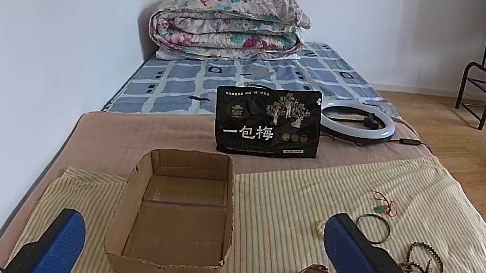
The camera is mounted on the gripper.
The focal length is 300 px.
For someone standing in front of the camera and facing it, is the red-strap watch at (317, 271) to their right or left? left
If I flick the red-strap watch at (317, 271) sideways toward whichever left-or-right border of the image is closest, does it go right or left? right
